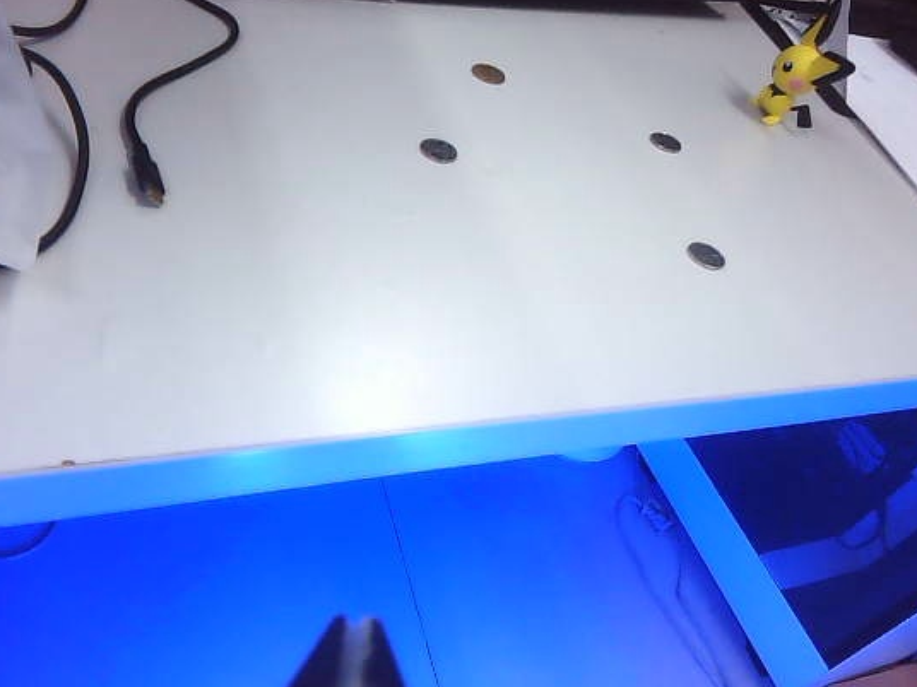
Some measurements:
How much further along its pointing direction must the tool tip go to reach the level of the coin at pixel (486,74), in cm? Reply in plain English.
The along-axis distance from the fingertips to the coin at pixel (486,74) works out to 40.6 cm.
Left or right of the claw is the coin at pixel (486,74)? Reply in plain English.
Aligning the TCP with the coin at pixel (486,74) requires a shift to the right.
